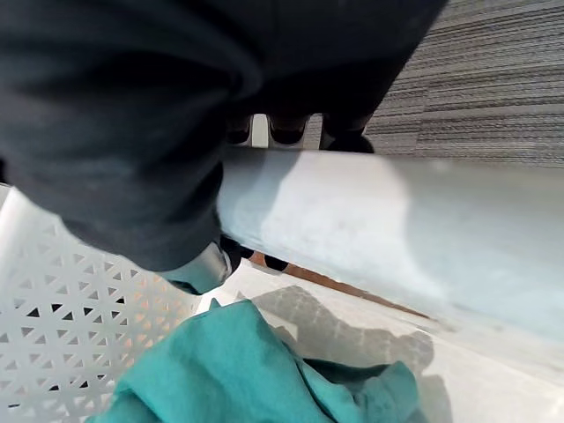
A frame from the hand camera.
I want to know how far the surface at 476,12 is from the surface at 483,24. Give it in m.

About 0.03m, straight-line.

Camera-to-surface at 212,211 range (m)?

0.07m or so.

What's the range from the camera to the surface at 476,12 (m)?

Somewhere near 0.50m.

When you look at this picture and think about how far things are from the camera, which would you say is nearer, the surface at 162,232 or the surface at 483,24?

The surface at 162,232 is the nearer one.

